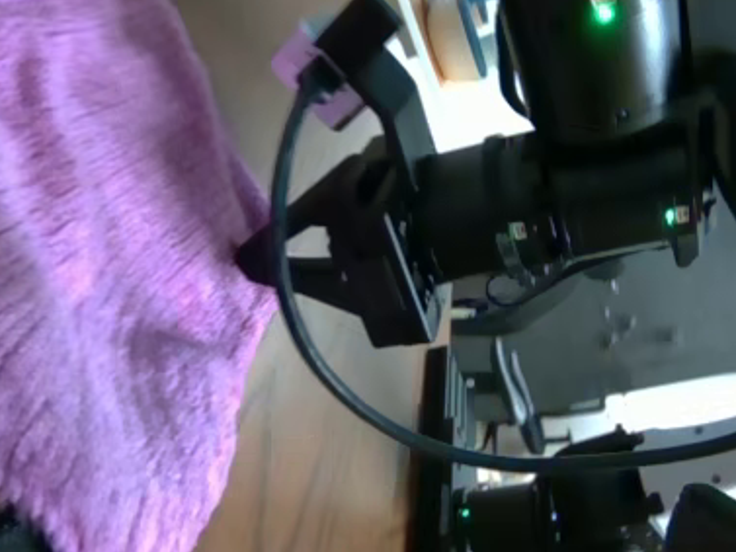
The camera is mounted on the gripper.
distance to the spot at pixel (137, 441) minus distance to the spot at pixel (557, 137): -3.1 centimeters
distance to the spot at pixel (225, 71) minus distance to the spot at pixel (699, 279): -279.9 centimeters
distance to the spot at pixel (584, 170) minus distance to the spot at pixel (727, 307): -294.1 centimeters
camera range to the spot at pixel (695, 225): 23.1 centimeters
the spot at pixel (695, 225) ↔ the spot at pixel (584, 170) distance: 4.5 centimeters
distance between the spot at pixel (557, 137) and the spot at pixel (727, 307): 343.3 centimeters
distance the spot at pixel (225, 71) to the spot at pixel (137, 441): 24.5 centimeters
